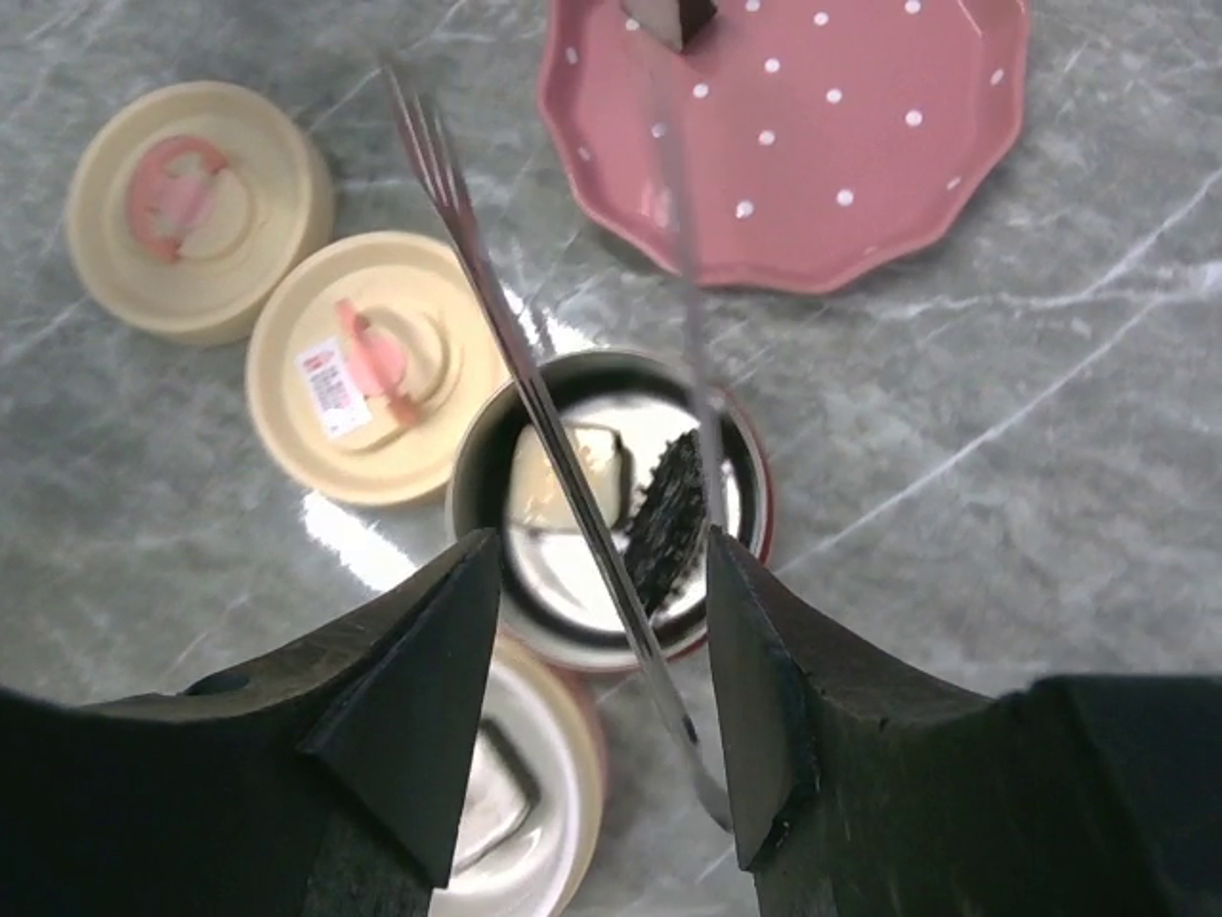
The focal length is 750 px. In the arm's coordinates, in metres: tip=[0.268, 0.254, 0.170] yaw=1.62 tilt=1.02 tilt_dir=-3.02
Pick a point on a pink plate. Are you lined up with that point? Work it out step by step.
Pink plate: pixel (846, 123)
Where the gripper would land if lowered vertically: (658, 552)
Gap right in the image ≈ 0.079 m
Gap up in the image ≈ 0.176 m
Image right, in the arm's axes = (cos(yaw), sin(yaw)) = (cos(1.62), sin(1.62)) = (-0.049, 0.999)
Image up, in the arm's axes = (-sin(yaw), cos(yaw)) = (-0.999, -0.049)
Move = gap right × image right + gap up × image up = 0.079 × (-0.049, 0.999) + 0.176 × (-0.999, -0.049) = (-0.180, 0.070) m
Target = tip + move = (0.268, 0.254) + (-0.180, 0.070) = (0.088, 0.324) m
Length of the move = √((-0.180)² + 0.070²) = 0.193 m
Lined up (within 0.02 m)? 0.193 ≥ 0.02, so no
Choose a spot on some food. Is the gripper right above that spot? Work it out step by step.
Food: pixel (537, 497)
Where the gripper would land if lowered vertically: (658, 552)
Gap right in the image ≈ -0.044 m
Gap up in the image ≈ 0.021 m
Image right, in the arm's axes = (cos(yaw), sin(yaw)) = (cos(1.62), sin(1.62)) = (-0.049, 0.999)
Image up, in the arm's axes = (-sin(yaw), cos(yaw)) = (-0.999, -0.049)
Move = gap right × image right + gap up × image up = -0.044 × (-0.049, 0.999) + 0.021 × (-0.999, -0.049) = (-0.019, -0.045) m
Target = tip + move = (0.268, 0.254) + (-0.019, -0.045) = (0.249, 0.209) m
Length of the move = √((-0.019)² + (-0.045)²) = 0.049 m
Lined up (within 0.02 m)? 0.049 ≥ 0.02, so no
